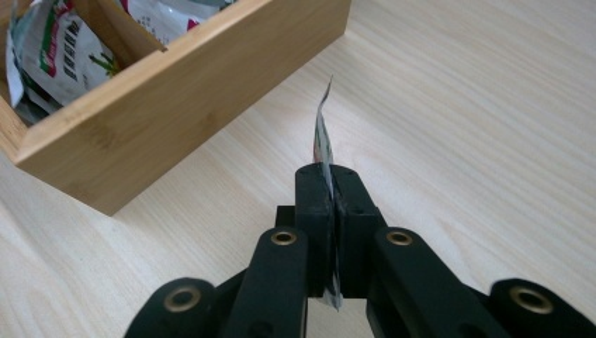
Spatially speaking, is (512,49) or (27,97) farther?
(512,49)

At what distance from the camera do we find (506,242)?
0.193 m

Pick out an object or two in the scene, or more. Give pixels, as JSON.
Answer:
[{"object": "sachet", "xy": [322, 133]}]

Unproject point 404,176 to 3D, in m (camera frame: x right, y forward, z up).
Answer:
(0.073, 0.210, -0.006)

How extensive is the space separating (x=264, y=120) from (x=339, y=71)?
0.076 metres

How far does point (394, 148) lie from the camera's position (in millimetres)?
219

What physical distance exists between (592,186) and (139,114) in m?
0.295

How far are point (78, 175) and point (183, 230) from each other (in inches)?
2.52

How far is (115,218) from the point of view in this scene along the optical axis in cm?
18.8

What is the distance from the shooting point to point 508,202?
20.5 centimetres

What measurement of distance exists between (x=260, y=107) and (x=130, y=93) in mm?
101

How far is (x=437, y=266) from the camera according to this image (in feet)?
0.198

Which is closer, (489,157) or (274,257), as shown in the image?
(274,257)

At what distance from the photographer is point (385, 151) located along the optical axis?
218 mm

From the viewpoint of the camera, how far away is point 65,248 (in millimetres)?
180

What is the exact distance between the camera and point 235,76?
0.193m

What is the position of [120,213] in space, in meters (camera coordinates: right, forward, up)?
(-0.111, 0.190, -0.028)
